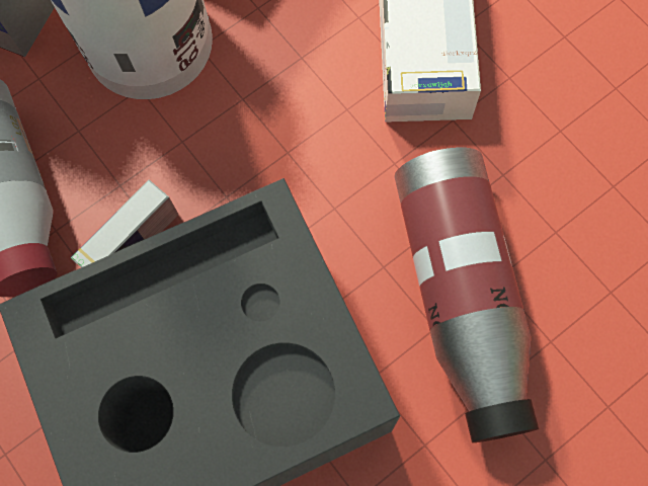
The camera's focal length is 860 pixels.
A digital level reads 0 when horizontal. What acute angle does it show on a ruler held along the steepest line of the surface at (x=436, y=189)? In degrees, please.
~19°
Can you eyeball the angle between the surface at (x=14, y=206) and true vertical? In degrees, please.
~51°
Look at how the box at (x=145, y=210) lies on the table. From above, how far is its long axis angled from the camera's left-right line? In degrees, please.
~49°
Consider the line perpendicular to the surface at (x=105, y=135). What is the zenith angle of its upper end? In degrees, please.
~0°
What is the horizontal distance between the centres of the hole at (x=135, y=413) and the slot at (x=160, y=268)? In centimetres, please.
~6.0 centimetres
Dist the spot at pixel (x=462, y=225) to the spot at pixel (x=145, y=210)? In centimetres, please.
~15.0 centimetres
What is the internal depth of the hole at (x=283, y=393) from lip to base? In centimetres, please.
~0.7 centimetres
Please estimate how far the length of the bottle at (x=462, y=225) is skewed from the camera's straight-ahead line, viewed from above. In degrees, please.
~6°
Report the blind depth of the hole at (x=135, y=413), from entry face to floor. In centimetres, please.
~4.5 centimetres
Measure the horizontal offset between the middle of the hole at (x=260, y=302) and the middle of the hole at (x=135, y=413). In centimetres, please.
~6.6 centimetres
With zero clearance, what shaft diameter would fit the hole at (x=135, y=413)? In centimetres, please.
~3.0 centimetres
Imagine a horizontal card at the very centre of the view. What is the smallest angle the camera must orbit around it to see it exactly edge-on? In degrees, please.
~73°
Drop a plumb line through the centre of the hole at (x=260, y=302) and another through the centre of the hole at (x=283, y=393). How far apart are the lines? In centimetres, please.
~3.9 centimetres
